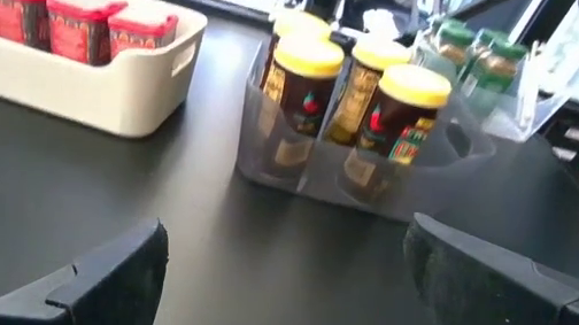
Input: Which ways, and how much each, should the gripper shift so its fingertips land on the yellow jars at column 352, row 86, in centimetres?
Output: right by 8.3, up by 1.1, forward by 25.6
